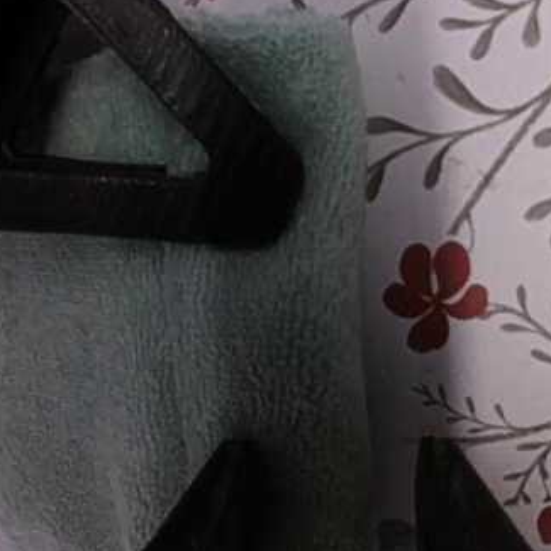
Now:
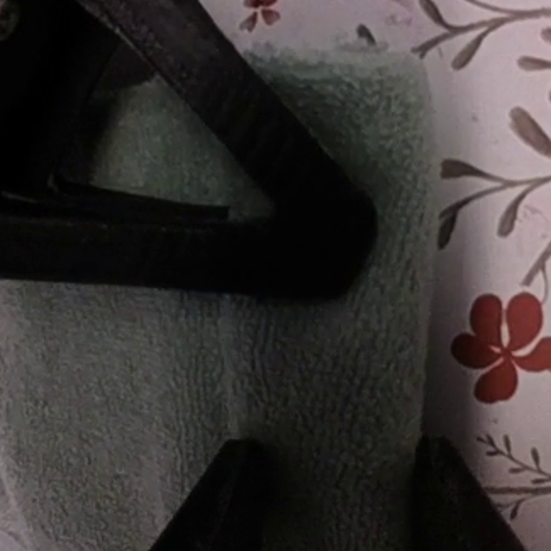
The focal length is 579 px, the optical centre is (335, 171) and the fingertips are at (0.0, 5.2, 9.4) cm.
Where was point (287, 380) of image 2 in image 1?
[232, 330]
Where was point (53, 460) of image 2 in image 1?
[13, 428]
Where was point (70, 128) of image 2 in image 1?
[24, 94]
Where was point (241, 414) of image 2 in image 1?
[191, 369]
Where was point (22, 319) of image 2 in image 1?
out of view
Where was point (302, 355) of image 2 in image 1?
[244, 303]
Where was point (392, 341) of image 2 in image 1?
[326, 285]
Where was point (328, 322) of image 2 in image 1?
[264, 270]
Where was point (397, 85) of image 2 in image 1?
[320, 43]
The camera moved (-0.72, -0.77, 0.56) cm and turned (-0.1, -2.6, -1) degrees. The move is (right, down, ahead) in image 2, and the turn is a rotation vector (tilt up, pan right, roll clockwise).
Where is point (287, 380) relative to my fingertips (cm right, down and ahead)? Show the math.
Same point in image 1: (232, 330)
Lens distortion: small
With the camera's turn undone = (232, 330) rotated by (0.1, 2.6, 1) degrees = (256, 326)
Disparity in y = 326 - 380 = -54 px
Pixels from centre = 326 - 171 = 155 px
Depth = (focal length * move down - pixels from centre * move ahead) / disparity = (579 * (-0.77) - 155 * 0.56) / (-54) = (-445.83 - 86.8) / (-54) = -532.63 / (-54) = 9.9 cm
Right of the camera: about -0.9 cm
Down from the camera: about 3.7 cm
From the fingertips = (right, down, depth) - fingertips = (-0.9, 3.7, 9.9) - (0.0, 5.2, 9.4) = (-0.9, -1.5, 0.5) cm
If I closed now, would that point be between the fingertips? maybe
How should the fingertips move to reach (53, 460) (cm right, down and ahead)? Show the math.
Same point in image 1: (13, 428)
Lens distortion: too large to triangulate
Estimated depth: about 11.8 cm
Right of the camera: about -6.9 cm
Down from the camera: about 7.1 cm
From the fingertips = (right, down, depth) - fingertips = (-6.9, 7.1, 11.8) - (0.0, 5.2, 9.4) = (-6.9, 1.9, 2.4) cm
If I closed now, would that point be between the fingertips? no
